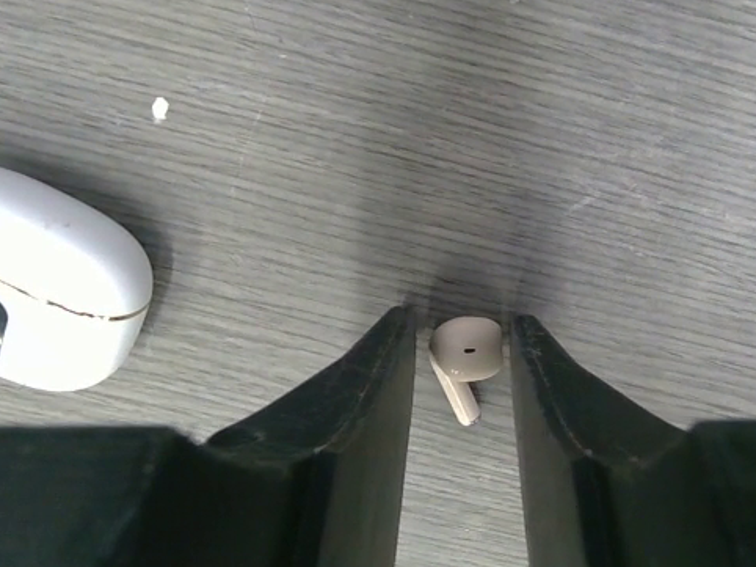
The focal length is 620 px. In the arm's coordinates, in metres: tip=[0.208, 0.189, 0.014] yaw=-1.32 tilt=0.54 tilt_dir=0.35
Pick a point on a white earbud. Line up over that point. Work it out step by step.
White earbud: at (466, 344)
Spot straight below the gripper: (459, 327)
Gap right in the picture ≈ 0.001 m
Gap up in the picture ≈ -0.003 m
Picture right, in the arm's axes = (cos(yaw), sin(yaw)) = (cos(-1.32), sin(-1.32)) = (0.248, -0.969)
Picture up, in the arm's axes = (-sin(yaw), cos(yaw)) = (0.969, 0.248)
Move = gap right * picture right + gap up * picture up = 0.001 * (0.248, -0.969) + (-0.003) * (0.969, 0.248) = (-0.003, -0.002) m
New position = tip + move = (0.208, 0.189) + (-0.003, -0.002) = (0.205, 0.187) m
Distance to move = sqrt((-0.003)^2 + (-0.002)^2) = 0.004 m
Lined up before the move (within 0.02 m)? 0.004 < 0.02, so yes
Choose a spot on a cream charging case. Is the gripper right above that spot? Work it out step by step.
Cream charging case: at (58, 278)
Spot straight below the gripper: (459, 327)
Gap right in the picture ≈ -0.082 m
Gap up in the picture ≈ 0.019 m
Picture right, in the arm's axes = (cos(yaw), sin(yaw)) = (cos(-1.32), sin(-1.32)) = (0.248, -0.969)
Picture up, in the arm's axes = (-sin(yaw), cos(yaw)) = (0.969, 0.248)
Move = gap right * picture right + gap up * picture up = -0.082 * (0.248, -0.969) + 0.019 * (0.969, 0.248) = (-0.002, 0.084) m
New position = tip + move = (0.208, 0.189) + (-0.002, 0.084) = (0.206, 0.273) m
Distance to move = sqrt((-0.002)^2 + 0.084^2) = 0.084 m
Lined up (within 0.02 m)? 0.084 >= 0.02, so no
